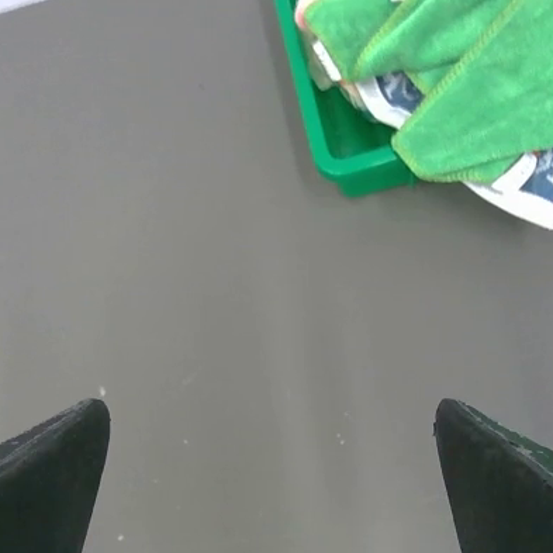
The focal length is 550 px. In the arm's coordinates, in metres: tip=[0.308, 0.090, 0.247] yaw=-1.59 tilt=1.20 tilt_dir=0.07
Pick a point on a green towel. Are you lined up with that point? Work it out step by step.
Green towel: pixel (514, 71)
Where the gripper would land, going straight down: (347, 473)
Gap right in the picture ~ 0.113 m
Gap up in the picture ~ 0.218 m
Picture right, in the arm's axes = (cos(yaw), sin(yaw)) = (cos(-1.59), sin(-1.59)) = (-0.019, -1.000)
Picture up, in the arm's axes = (-sin(yaw), cos(yaw)) = (1.000, -0.019)
Move = gap right * picture right + gap up * picture up = 0.113 * (-0.019, -1.000) + 0.218 * (1.000, -0.019) = (0.216, -0.117) m
Target = tip + move = (0.308, 0.090) + (0.216, -0.117) = (0.524, -0.027) m
Distance to move = sqrt(0.216**2 + (-0.117)**2) = 0.246 m
Lined up (within 0.02 m)? 0.246 >= 0.02, so no
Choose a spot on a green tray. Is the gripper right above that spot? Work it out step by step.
Green tray: pixel (342, 163)
Where the gripper would land, going straight down: (347, 473)
Gap right in the picture ~ 0.009 m
Gap up in the picture ~ 0.190 m
Picture right, in the arm's axes = (cos(yaw), sin(yaw)) = (cos(-1.59), sin(-1.59)) = (-0.019, -1.000)
Picture up, in the arm's axes = (-sin(yaw), cos(yaw)) = (1.000, -0.019)
Move = gap right * picture right + gap up * picture up = 0.009 * (-0.019, -1.000) + 0.190 * (1.000, -0.019) = (0.190, -0.013) m
Target = tip + move = (0.308, 0.090) + (0.190, -0.013) = (0.498, 0.077) m
Distance to move = sqrt(0.190**2 + (-0.013)**2) = 0.190 m
Lined up (within 0.02 m)? 0.190 >= 0.02, so no
